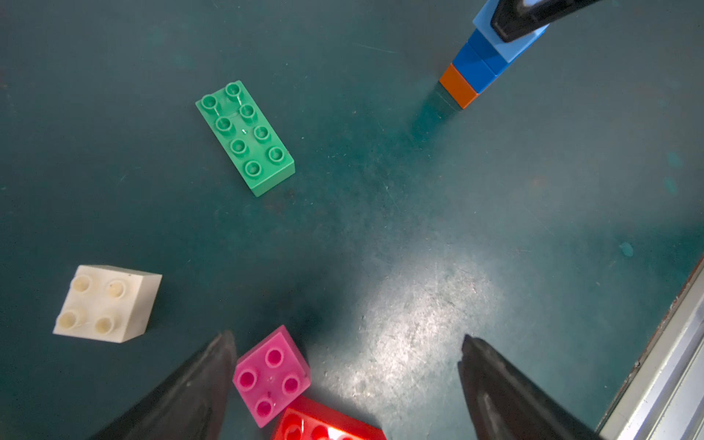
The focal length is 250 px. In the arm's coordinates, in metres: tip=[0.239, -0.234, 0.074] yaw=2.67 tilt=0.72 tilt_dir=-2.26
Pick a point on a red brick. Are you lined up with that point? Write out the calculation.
Red brick: pixel (327, 423)
Going straight down, the gripper lands at: (331, 323)
Error right in the image ≈ -0.003 m
Error up in the image ≈ -0.044 m
Image right, in the arm's axes = (cos(yaw), sin(yaw)) = (cos(2.67), sin(2.67)) = (-0.891, 0.454)
Image up, in the arm's axes = (-sin(yaw), cos(yaw)) = (-0.454, -0.891)
Move = error right × image right + error up × image up = -0.003 × (-0.891, 0.454) + (-0.044) × (-0.454, -0.891) = (0.023, 0.038) m
Goal = tip + move = (0.239, -0.234) + (0.023, 0.038) = (0.262, -0.196) m
Length of the move = √(0.023² + 0.038²) = 0.044 m
Lined up (within 0.02 m)? 0.044 ≥ 0.02, so no
